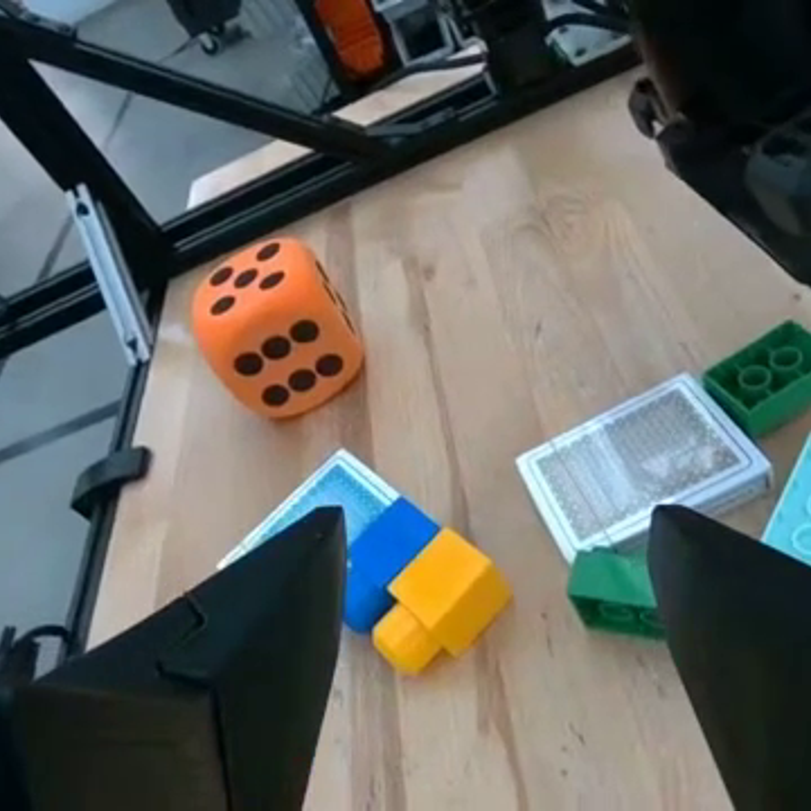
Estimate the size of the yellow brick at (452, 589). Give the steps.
Real size ≈ 4.2 cm
Opposite edges: (417, 555), (488, 624)
Size in pixels = sqrt((488 - 417)^2 + (624 - 555)^2) = 99 px
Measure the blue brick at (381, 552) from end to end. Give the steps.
Real size ≈ 4.0 cm
Opposite edges: (357, 578), (419, 512)
Size in pixels = sqrt((419 - 357)^2 + (578 - 512)^2) = 91 px
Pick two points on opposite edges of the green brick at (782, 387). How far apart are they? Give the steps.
Real size ≈ 3.7 cm
Opposite edges: (754, 343), (799, 413)
Size in pixels = sqrt((799 - 754)^2 + (413 - 343)^2) = 83 px
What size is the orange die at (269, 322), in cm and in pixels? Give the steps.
Real size ≈ 10.7 cm
Opposite edges: (229, 257), (321, 404)
Size in pixels = sqrt((321 - 229)^2 + (404 - 257)^2) = 173 px
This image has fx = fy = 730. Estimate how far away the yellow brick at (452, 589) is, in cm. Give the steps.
Depth = focal length * real size / size in pixels = 730 * 4.2 / 99 = 31.0 cm
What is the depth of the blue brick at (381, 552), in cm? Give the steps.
Depth = focal length * real size / size in pixels = 730 * 4.0 / 91 = 32.1 cm
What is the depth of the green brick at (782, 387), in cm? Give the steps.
Depth = focal length * real size / size in pixels = 730 * 3.7 / 83 = 32.5 cm
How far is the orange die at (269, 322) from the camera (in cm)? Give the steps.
Depth = focal length * real size / size in pixels = 730 * 10.7 / 173 = 45.2 cm
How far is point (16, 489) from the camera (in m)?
2.072
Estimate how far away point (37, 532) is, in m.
1.893
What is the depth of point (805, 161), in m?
0.189
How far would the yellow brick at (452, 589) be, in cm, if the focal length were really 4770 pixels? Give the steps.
Depth = focal length * real size / size in pixels = 4770 * 4.2 / 99 = 202.4 cm
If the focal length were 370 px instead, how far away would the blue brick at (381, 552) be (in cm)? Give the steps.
Depth = focal length * real size / size in pixels = 370 * 4.0 / 91 = 16.3 cm
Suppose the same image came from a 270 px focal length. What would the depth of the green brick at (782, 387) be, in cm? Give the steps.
Depth = focal length * real size / size in pixels = 270 * 3.7 / 83 = 12.0 cm
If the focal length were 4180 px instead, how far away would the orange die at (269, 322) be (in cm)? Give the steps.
Depth = focal length * real size / size in pixels = 4180 * 10.7 / 173 = 258.5 cm
